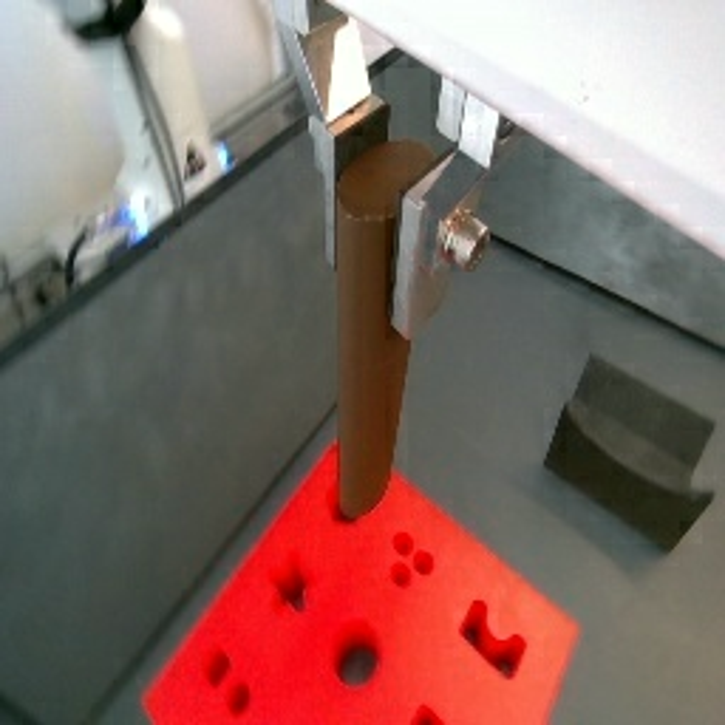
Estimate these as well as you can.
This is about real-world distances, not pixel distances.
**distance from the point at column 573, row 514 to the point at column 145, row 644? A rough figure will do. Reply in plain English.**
Straight-line distance, the point at column 573, row 514 to the point at column 145, row 644: 40 cm.

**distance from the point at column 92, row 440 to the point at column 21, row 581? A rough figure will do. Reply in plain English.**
Straight-line distance, the point at column 92, row 440 to the point at column 21, row 581: 9 cm.

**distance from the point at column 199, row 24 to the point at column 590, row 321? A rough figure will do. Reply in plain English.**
Straight-line distance, the point at column 199, row 24 to the point at column 590, row 321: 82 cm.

